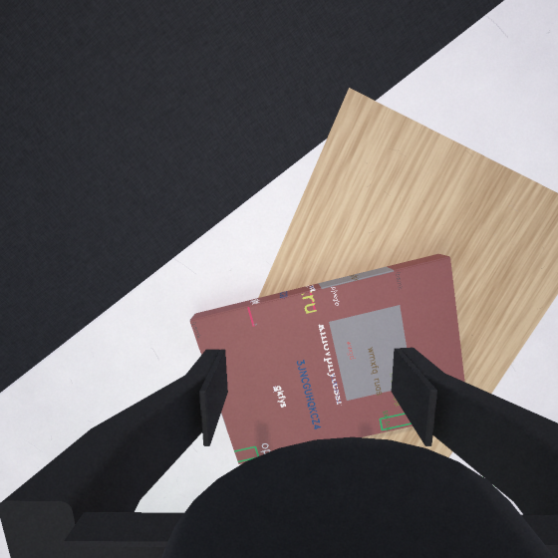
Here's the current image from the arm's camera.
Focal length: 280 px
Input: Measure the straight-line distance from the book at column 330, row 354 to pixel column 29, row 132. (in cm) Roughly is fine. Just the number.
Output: 141
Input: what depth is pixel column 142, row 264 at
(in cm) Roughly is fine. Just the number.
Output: 117
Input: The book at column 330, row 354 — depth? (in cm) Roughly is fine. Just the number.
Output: 24
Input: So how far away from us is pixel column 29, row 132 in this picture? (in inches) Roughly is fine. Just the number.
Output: 42
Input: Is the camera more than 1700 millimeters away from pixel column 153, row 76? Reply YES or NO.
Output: NO
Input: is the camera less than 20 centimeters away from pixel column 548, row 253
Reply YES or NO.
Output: NO
